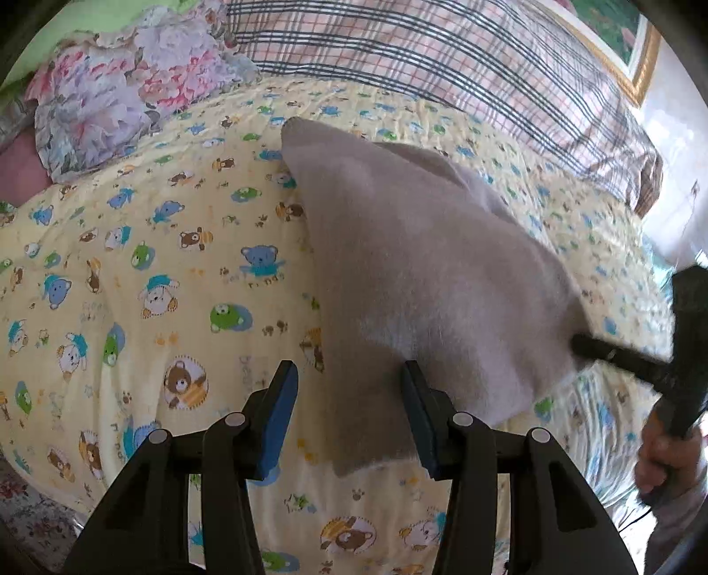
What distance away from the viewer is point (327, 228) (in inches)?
6.51

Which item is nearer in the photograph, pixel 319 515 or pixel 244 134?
pixel 319 515

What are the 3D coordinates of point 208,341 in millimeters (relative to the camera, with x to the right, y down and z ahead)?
(-84, 27, 147)

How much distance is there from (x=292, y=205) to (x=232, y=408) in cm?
18.2

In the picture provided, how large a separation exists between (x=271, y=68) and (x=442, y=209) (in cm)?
52.1

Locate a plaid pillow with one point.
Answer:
[421, 58]

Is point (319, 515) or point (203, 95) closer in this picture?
point (319, 515)

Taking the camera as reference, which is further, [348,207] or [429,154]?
[429,154]

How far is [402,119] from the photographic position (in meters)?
0.38

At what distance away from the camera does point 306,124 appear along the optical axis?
237mm

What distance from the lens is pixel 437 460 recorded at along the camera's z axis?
0.210ft

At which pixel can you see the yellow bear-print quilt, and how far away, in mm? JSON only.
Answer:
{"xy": [168, 274], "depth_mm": 165}

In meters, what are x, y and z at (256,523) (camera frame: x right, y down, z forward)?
(-0.049, 0.120, 0.102)

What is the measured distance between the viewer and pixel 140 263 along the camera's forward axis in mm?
163

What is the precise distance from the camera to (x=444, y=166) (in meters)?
0.24

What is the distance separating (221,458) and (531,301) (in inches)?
7.77

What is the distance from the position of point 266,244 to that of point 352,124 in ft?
0.88

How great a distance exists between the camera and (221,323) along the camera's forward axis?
15.6cm

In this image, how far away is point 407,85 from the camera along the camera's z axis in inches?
16.88

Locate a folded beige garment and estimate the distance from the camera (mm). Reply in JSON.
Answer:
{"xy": [425, 274], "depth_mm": 145}
